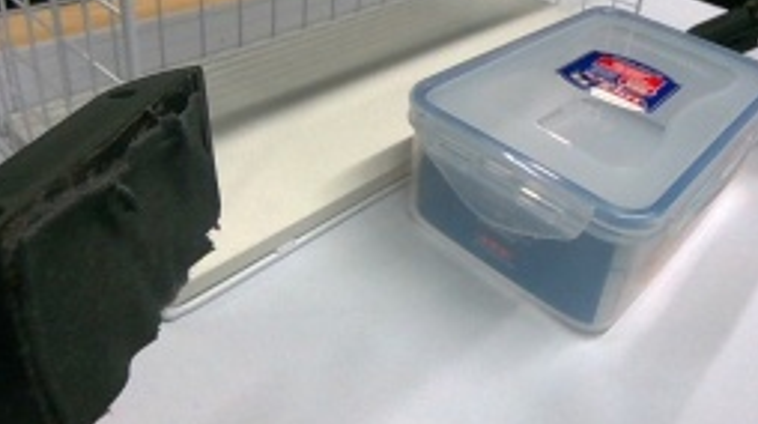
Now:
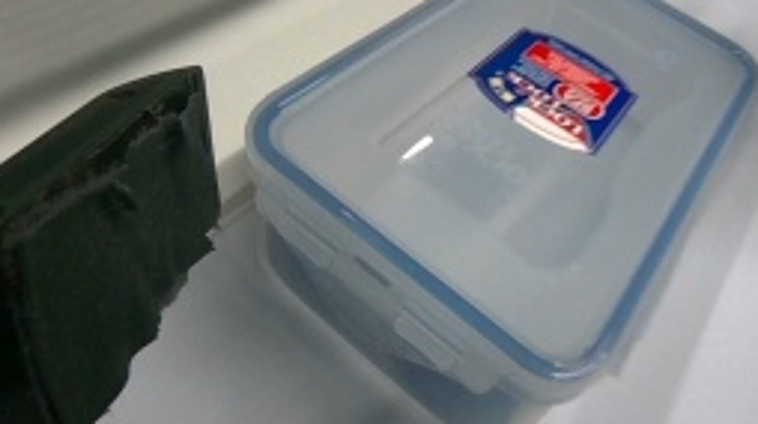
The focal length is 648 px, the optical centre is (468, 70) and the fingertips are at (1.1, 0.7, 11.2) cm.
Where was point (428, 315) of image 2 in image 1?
[539, 187]
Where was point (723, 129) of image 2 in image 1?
[753, 107]
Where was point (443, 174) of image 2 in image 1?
[542, 119]
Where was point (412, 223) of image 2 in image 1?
[524, 140]
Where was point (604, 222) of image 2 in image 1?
[660, 147]
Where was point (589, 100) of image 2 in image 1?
[644, 86]
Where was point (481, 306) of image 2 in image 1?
[575, 181]
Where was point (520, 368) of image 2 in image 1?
[604, 214]
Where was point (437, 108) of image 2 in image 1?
[534, 88]
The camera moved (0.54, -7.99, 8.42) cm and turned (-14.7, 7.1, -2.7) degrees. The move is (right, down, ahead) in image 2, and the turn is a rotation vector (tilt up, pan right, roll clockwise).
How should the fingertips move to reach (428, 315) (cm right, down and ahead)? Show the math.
Same point in image 1: (539, 187)
Lens distortion: small
Corrected for the turn = (539, 187) rotated by (14.7, -7.1, 2.7) degrees = (456, 20)
Disparity in y = 20 - 315 = -295 px
Pixels from centre = 20 - 70 = -50 px
Depth = (focal length * move down - pixels from centre * move ahead) / disparity = (648 * (-7.99) - (-50) * 8.42) / (-295) = (-5177.52 - (-421)) / (-295) = -4756.52 / (-295) = 16.1 cm
Right of the camera = (x - centre x) * depth / focal length = (428 - 468) * 16.1 / 648 = -1.0 cm
Down from the camera = (y - centre y) * depth / focal length = (315 - 70) * 16.1 / 648 = 6.1 cm
From the fingertips = (right, down, depth) - fingertips = (-1.0, 6.1, 16.1) - (1.1, 0.7, 11.2) = (-2.1, 5.4, 4.9) cm
Between the fingers? no
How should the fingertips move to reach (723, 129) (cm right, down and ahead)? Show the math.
Same point in image 1: (753, 107)
Lens distortion: small
Corrected for the turn = (753, 107) rotated by (14.7, -7.1, 2.7) degrees = (667, -48)
Disparity in y = -48 - 129 = -177 px
Pixels from centre = -48 - 70 = -118 px
Depth = (focal length * move down - pixels from centre * move ahead) / disparity = (648 * (-7.99) - (-118) * 8.42) / (-177) = (-5177.52 - (-993.56)) / (-177) = -4183.96 / (-177) = 23.6 cm
Right of the camera = (x - centre x) * depth / focal length = (723 - 468) * 23.6 / 648 = 9.3 cm
Down from the camera = (y - centre y) * depth / focal length = (129 - 70) * 23.6 / 648 = 2.1 cm
From the fingertips = (right, down, depth) - fingertips = (9.3, 2.1, 23.6) - (1.1, 0.7, 11.2) = (8.2, 1.4, 12.4) cm
Between the fingers? no
